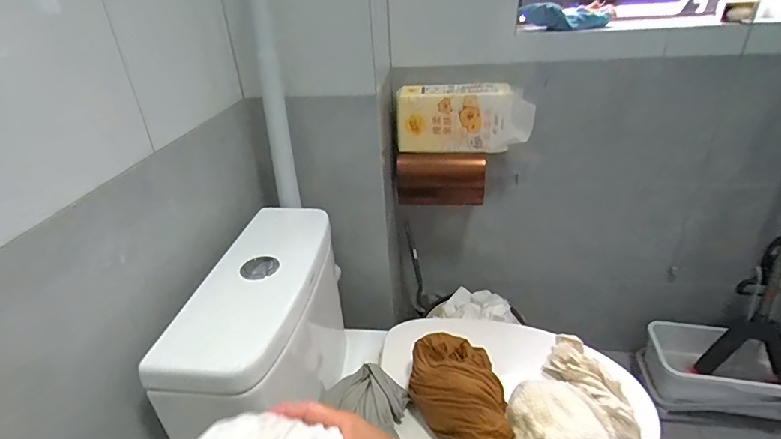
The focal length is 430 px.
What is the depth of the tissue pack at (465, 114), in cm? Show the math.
Opposite edges: (396, 114), (535, 114)
Actual size: about 31.4 cm
Size in pixels = 535 - 396 = 139 px
Depth = focal length * actual size / size in pixels = 430 * 31.4 / 139 = 97.1 cm
